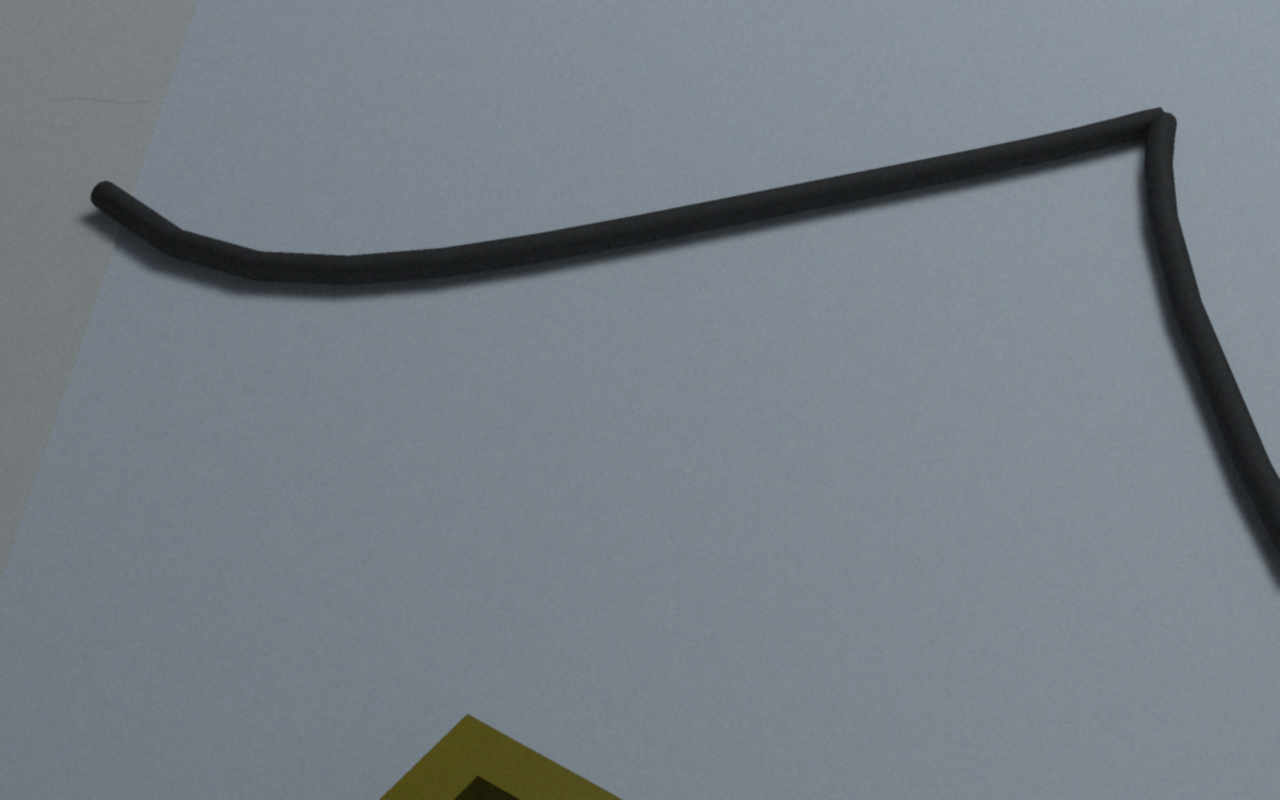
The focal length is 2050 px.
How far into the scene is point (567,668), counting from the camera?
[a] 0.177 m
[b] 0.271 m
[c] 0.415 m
[b]
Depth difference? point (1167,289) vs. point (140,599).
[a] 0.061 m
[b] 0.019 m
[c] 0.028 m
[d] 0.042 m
[a]
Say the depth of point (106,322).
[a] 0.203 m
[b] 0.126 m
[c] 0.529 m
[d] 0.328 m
[d]
